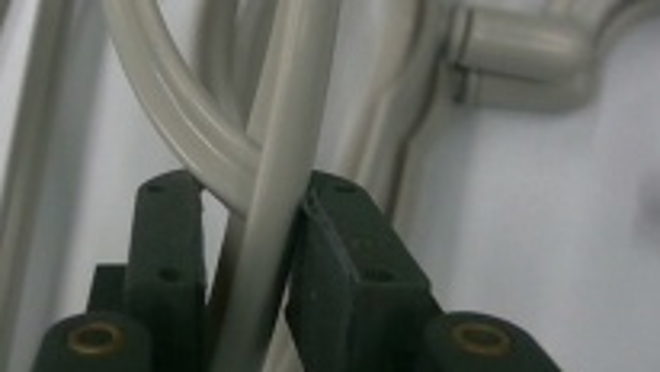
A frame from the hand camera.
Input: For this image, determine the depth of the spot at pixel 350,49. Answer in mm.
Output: From the viewpoint of this photo, the spot at pixel 350,49 is 182 millimeters away.
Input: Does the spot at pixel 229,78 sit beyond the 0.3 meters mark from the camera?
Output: no
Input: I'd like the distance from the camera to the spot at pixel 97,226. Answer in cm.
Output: The spot at pixel 97,226 appears at a camera distance of 17.5 centimeters.
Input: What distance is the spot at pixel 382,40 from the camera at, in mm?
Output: The estimated depth of the spot at pixel 382,40 from the camera is 179 millimeters.
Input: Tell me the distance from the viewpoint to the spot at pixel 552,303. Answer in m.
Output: The range from the camera to the spot at pixel 552,303 is 0.164 meters.
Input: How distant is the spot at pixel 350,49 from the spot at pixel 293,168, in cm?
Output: The vector from the spot at pixel 293,168 to the spot at pixel 350,49 has a length of 9.0 centimeters.
